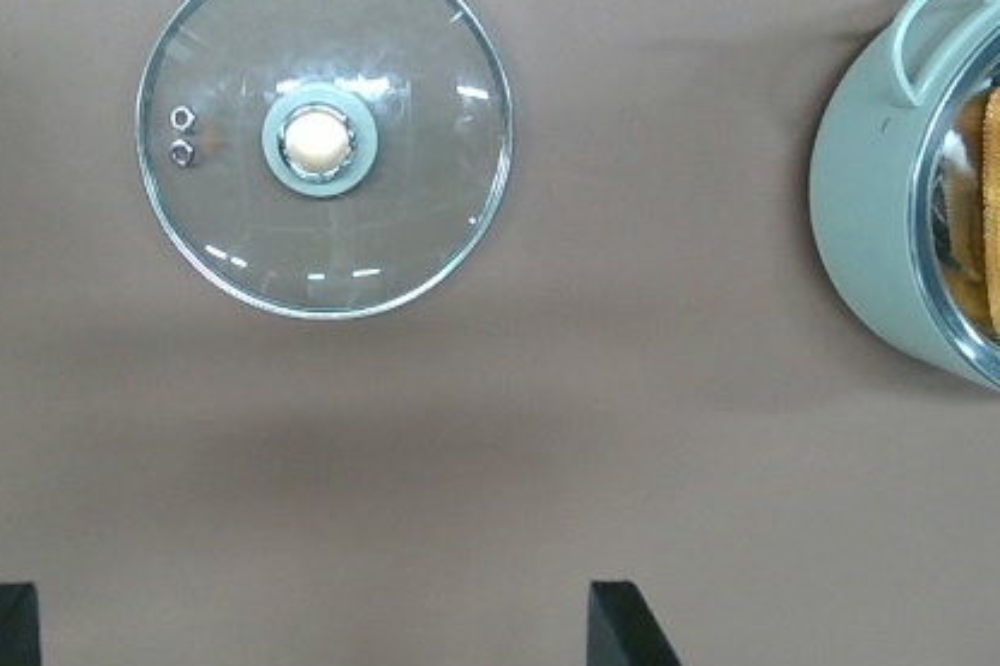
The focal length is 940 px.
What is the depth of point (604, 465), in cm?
63.2
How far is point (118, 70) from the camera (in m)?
0.590
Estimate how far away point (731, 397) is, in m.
0.626
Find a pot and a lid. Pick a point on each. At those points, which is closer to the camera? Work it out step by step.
Pot: at (974, 34), depth ≈ 47.2 cm
Lid: at (323, 97), depth ≈ 57.0 cm
Depths: 47.2 < 57.0
Closer to the camera: pot
